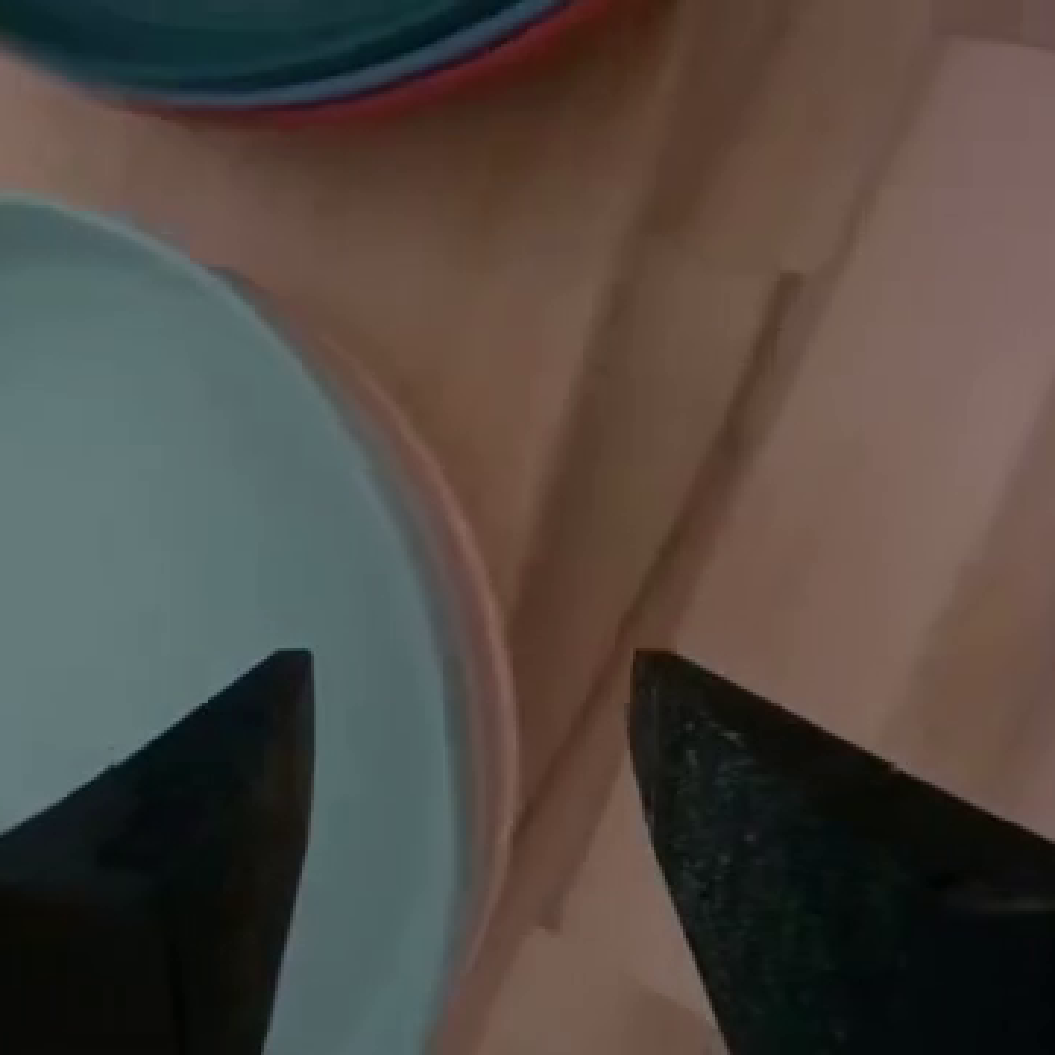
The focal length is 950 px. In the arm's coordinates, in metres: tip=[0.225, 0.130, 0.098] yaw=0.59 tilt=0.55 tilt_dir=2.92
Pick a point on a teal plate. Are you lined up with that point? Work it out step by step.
Teal plate: at (27, 502)
Where the gripper would land: (639, 641)
Offset right in the picture ≈ -0.106 m
Offset up in the picture ≈ 0.030 m
Picture right, in the arm's axes = (cos(yaw), sin(yaw)) = (cos(0.59), sin(0.59)) = (0.831, 0.556)
Picture up, in the arm's axes = (-sin(yaw), cos(yaw)) = (-0.556, 0.831)
Move = offset right × picture right + offset up × picture up = -0.106 × (0.831, 0.556) + 0.030 × (-0.556, 0.831) = (-0.105, -0.034) m
New position = tip + move = (0.225, 0.130) + (-0.105, -0.034) = (0.120, 0.096) m
Length of the move = √((-0.105)² + (-0.034)²) = 0.110 m
Lined up (within 0.02 m)? 0.110 ≥ 0.02, so no
